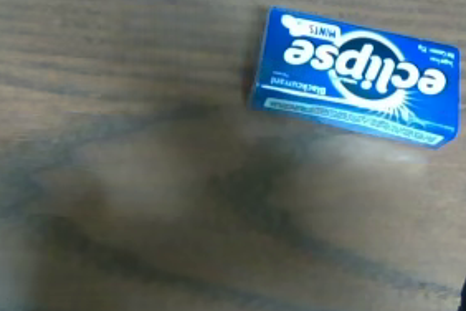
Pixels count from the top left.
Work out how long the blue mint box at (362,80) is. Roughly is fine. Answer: 7 centimetres
